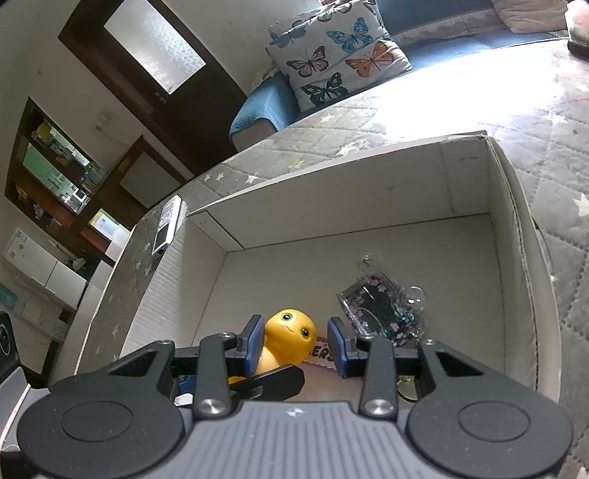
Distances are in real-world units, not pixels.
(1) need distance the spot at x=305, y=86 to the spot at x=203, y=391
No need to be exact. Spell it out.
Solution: one hundred fifty centimetres
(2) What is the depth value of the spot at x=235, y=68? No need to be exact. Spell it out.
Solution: one hundred sixty-five centimetres
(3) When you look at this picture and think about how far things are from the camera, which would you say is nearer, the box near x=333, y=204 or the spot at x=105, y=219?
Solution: the box near x=333, y=204
